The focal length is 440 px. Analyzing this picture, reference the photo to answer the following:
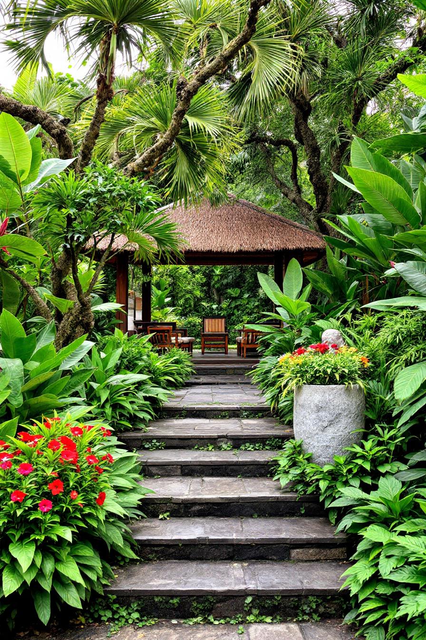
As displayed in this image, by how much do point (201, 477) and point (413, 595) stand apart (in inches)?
73.2

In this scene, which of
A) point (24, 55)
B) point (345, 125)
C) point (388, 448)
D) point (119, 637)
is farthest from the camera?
point (345, 125)

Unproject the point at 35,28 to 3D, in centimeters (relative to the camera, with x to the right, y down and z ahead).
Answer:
(-177, -291, 443)

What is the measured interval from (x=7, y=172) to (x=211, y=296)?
44.3ft

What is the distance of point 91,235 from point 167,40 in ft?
9.38

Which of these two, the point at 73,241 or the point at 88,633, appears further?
the point at 73,241

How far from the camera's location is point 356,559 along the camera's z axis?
2.64m

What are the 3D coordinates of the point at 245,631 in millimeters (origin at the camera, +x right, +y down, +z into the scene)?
(174, 1656, 2363)

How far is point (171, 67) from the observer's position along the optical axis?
6.72 meters

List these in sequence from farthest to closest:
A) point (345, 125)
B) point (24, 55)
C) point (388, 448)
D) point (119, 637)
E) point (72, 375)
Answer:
1. point (345, 125)
2. point (24, 55)
3. point (72, 375)
4. point (388, 448)
5. point (119, 637)

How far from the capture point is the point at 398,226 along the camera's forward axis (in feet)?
12.2

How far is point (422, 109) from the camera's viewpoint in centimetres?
361

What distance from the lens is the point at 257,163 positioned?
36.5 feet

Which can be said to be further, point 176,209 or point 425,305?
point 176,209

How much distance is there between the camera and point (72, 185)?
3295 mm

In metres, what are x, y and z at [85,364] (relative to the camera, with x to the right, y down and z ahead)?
(-1.22, 0.42, 4.23)

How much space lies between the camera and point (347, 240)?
7691 millimetres

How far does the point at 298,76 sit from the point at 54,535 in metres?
7.74

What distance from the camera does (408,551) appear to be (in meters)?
2.23

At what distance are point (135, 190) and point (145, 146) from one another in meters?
2.61

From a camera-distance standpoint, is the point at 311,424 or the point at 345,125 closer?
the point at 311,424

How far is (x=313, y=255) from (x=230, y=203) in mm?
1904

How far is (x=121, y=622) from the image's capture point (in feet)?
7.97
